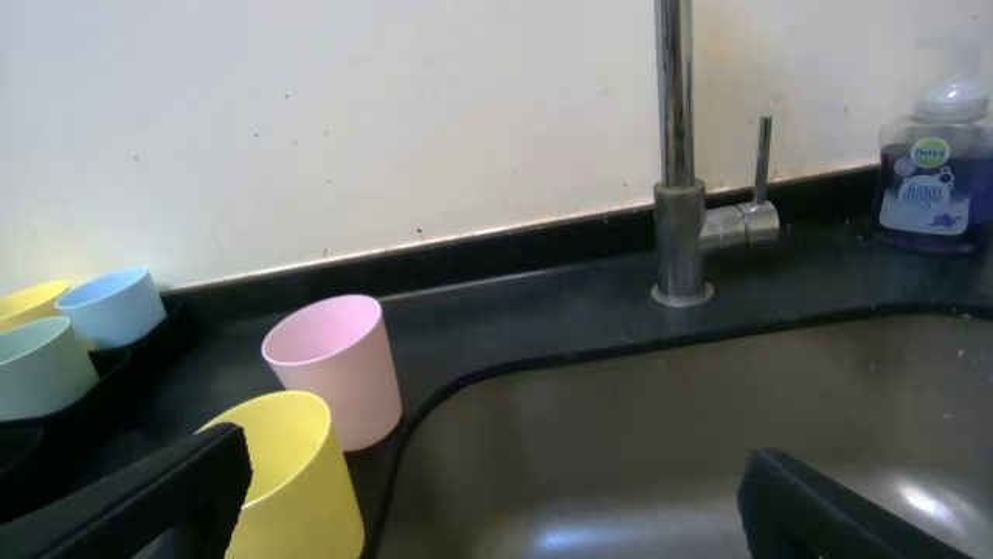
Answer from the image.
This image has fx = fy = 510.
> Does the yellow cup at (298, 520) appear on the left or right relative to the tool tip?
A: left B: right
A
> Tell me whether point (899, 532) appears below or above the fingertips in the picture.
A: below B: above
A
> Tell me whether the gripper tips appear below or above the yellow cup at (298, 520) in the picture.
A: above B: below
A
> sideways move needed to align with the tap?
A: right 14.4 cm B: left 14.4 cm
A
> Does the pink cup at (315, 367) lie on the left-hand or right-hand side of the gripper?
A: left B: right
A
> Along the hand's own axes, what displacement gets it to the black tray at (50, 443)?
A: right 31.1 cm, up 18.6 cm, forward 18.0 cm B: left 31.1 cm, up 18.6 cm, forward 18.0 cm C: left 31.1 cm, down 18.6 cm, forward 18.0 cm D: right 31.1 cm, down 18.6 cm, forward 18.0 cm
C
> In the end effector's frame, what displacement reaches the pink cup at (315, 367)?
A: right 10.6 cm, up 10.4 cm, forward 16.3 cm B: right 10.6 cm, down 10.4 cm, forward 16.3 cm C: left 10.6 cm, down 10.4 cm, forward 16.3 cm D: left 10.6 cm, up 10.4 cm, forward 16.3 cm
C
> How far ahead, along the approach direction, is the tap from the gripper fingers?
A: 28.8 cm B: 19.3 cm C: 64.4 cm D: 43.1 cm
A
